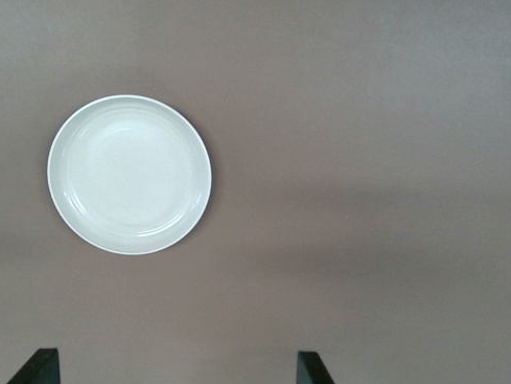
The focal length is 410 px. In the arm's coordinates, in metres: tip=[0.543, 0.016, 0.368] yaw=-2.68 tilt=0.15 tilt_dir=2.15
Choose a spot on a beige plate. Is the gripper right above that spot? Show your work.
Beige plate: pixel (130, 175)
Spot straight below the gripper: (191, 186)
Offset right in the picture ≈ -0.078 m
Offset up in the picture ≈ 0.015 m
Picture right, in the arm's axes = (cos(yaw), sin(yaw)) = (cos(-2.68), sin(-2.68)) = (-0.895, -0.445)
Picture up, in the arm's axes = (-sin(yaw), cos(yaw)) = (0.445, -0.895)
Move = offset right × picture right + offset up × picture up = -0.078 × (-0.895, -0.445) + 0.015 × (0.445, -0.895) = (0.076, 0.021) m
Goal = tip + move = (0.543, 0.016) + (0.076, 0.021) = (0.619, 0.037) m
Length of the move = √(0.076² + 0.021²) = 0.079 m
Lined up (within 0.02 m)? 0.079 ≥ 0.02, so no
